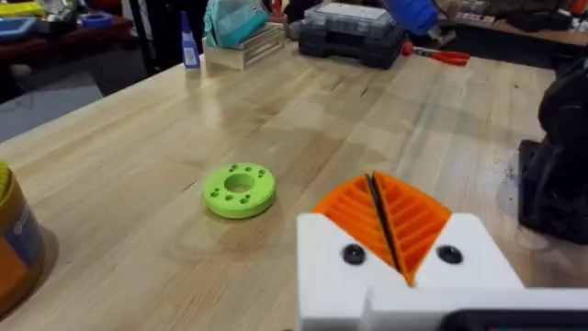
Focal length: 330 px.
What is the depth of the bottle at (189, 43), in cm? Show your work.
Real size ≈ 9.7 cm
Endpoints: (189, 22), (191, 68)
Size in the image = √((191 - 189)² + (68 - 22)²) = 46 px
Distance from the camera = focal length × real size / size in the image = 330 × 9.7 / 46 = 69.6 cm
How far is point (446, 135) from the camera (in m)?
0.557
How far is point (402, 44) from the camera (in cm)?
85.6
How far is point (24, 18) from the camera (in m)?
1.263
